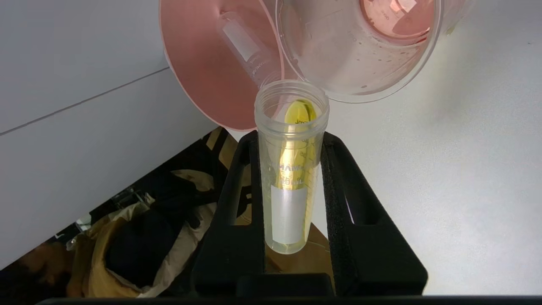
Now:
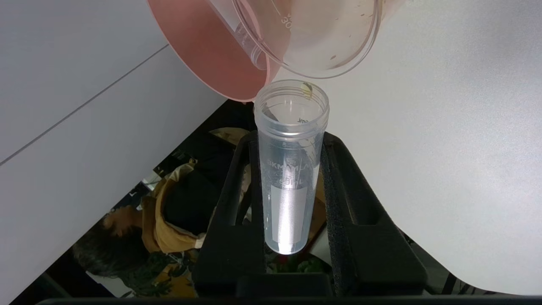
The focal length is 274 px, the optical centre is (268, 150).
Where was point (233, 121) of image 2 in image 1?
[196, 164]
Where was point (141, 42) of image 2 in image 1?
[133, 62]
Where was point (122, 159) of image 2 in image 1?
[74, 183]
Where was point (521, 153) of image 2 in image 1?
[499, 206]
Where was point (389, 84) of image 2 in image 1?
[382, 131]
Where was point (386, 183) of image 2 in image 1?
hidden
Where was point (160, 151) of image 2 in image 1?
[117, 183]
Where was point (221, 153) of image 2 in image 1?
[181, 195]
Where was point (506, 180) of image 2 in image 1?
[483, 233]
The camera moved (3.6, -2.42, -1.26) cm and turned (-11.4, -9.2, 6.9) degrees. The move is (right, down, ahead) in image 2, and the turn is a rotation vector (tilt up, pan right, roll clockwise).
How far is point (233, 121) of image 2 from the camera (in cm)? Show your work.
Same point in image 1: (196, 164)
Lens distortion: small
Corrected for the turn = (196, 164) rotated by (11.4, 9.2, -6.9) degrees = (240, 115)
Parallax in x = 240 - 233 = 7 px, too small to triangulate
Depth: about 115.9 cm
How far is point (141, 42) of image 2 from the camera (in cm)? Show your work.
Same point in image 1: (133, 62)
Lens distortion: small
Corrected for the turn = (133, 62) rotated by (11.4, 9.2, -6.9) degrees = (163, 21)
Parallax in x = 163 - 141 = 22 px
Pixels from centre = 163 - 268 = -105 px
Depth = (focal length * move right - pixels from centre * move ahead) / parallax = (274 * 3.6 - (-105) * (-1.26)) / 22 = (986.4 - 132.3) / 22 = 854.1 / 22 = 38.8 cm
